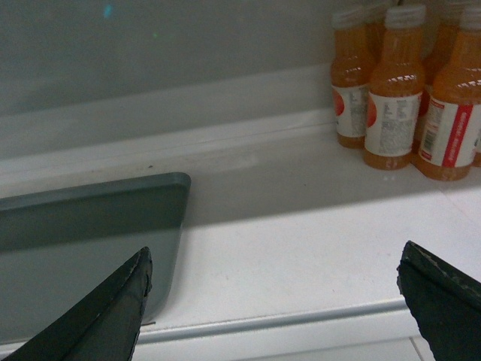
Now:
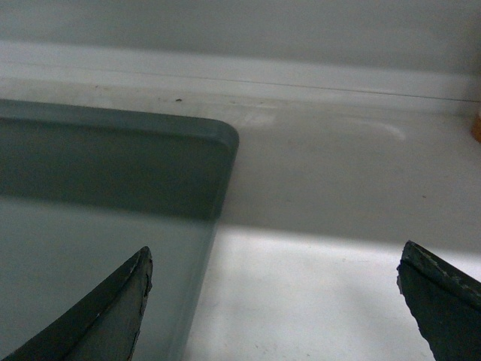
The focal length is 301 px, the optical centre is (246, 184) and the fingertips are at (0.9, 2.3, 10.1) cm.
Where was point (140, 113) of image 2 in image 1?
[125, 180]
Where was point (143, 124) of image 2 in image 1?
[128, 185]
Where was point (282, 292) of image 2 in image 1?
[231, 252]
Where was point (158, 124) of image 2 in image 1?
[138, 183]
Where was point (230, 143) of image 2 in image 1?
[186, 183]
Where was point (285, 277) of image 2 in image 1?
[231, 245]
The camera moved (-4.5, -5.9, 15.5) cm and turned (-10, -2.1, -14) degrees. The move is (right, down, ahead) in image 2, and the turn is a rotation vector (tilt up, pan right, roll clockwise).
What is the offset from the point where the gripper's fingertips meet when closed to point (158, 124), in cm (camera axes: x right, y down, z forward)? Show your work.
Match in image 1: (138, 183)
Lens distortion: small
Corrected for the turn = (138, 183) rotated by (10, 2.1, 14) degrees = (158, 105)
Shift in y = 105 - 124 = -19 px
Pixels from centre = 105 - 184 = -79 px
Depth = (focal length · move down - pixels from centre · move ahead) / shift = (301 · (-5.9) - (-79) · 15.5) / (-19) = (-1775.9 - (-1224.5)) / (-19) = -551.4 / (-19) = 29.0 cm
Right of the camera = (x - centre x) · depth / focal length = (158 - 246) · 29.0 / 301 = -8.5 cm
Down from the camera = (y - centre y) · depth / focal length = (124 - 184) · 29.0 / 301 = -5.8 cm
Offset = (right, down, depth) - fingertips = (-8.5, -5.8, 29.0) - (0.9, 2.3, 10.1) = (-9.4, -8.1, 18.9) cm
If I closed now, would that point be between the fingertips? no
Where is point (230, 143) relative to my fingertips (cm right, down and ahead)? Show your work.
Match in image 1: (186, 183)
Lens distortion: small
Corrected for the turn = (186, 183) rotated by (10, 2.1, 14) degrees = (205, 117)
Shift in y = 117 - 143 = -26 px
Pixels from centre = 117 - 184 = -67 px
Depth = (focal length · move down - pixels from centre · move ahead) / shift = (301 · (-5.9) - (-67) · 15.5) / (-26) = (-1775.9 - (-1038.5)) / (-26) = -737.4 / (-26) = 28.4 cm
Right of the camera = (x - centre x) · depth / focal length = (230 - 246) · 28.4 / 301 = -1.5 cm
Down from the camera = (y - centre y) · depth / focal length = (143 - 184) · 28.4 / 301 = -3.9 cm
Offset = (right, down, depth) - fingertips = (-1.5, -3.9, 28.4) - (0.9, 2.3, 10.1) = (-2.4, -6.2, 18.3) cm
If I closed now, would that point be between the fingertips? no
